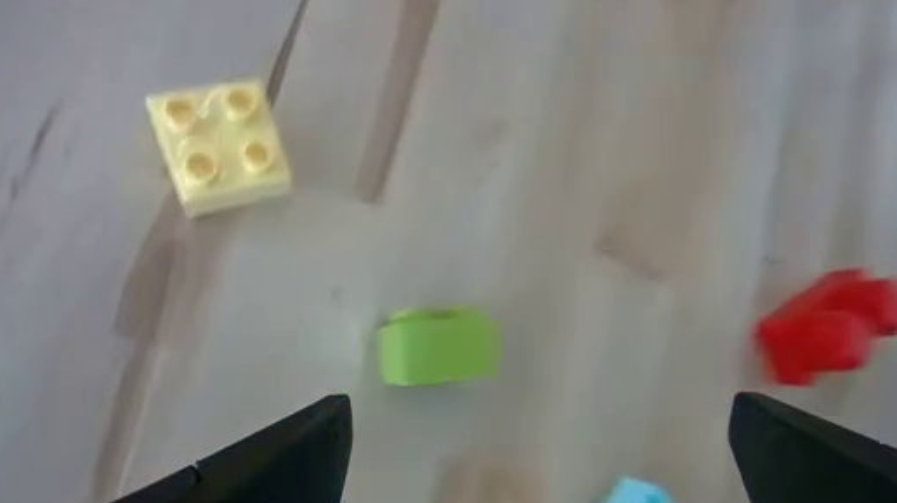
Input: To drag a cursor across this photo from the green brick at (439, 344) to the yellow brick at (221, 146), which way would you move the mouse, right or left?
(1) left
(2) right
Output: (1)
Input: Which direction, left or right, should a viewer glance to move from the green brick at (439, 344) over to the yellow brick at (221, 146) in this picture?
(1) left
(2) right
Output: (1)
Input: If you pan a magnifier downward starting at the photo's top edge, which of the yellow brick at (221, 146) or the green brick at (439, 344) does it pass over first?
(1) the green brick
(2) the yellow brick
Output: (2)
